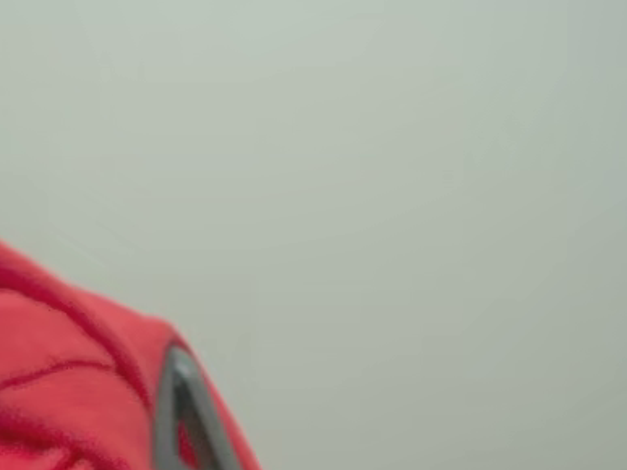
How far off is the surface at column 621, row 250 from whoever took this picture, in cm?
about 102.0 centimetres
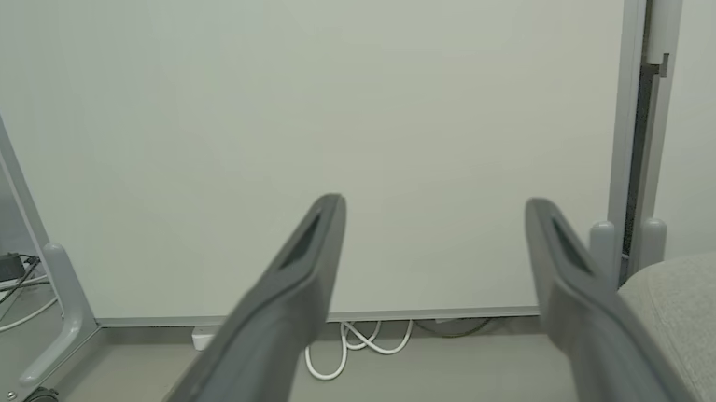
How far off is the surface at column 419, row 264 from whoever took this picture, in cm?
about 77.6 centimetres
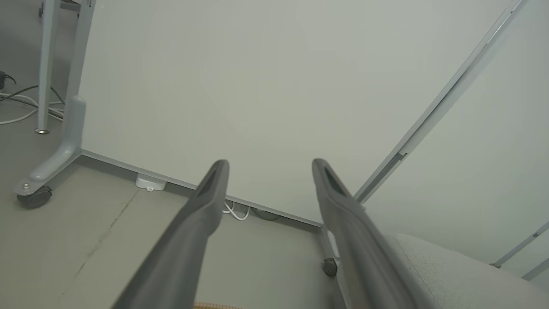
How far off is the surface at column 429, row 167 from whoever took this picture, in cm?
about 85.0 centimetres
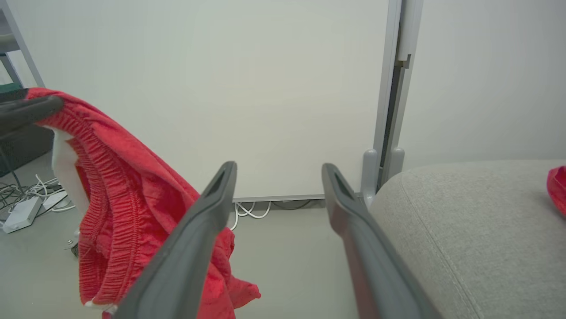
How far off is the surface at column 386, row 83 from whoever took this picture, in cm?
about 56.4 centimetres
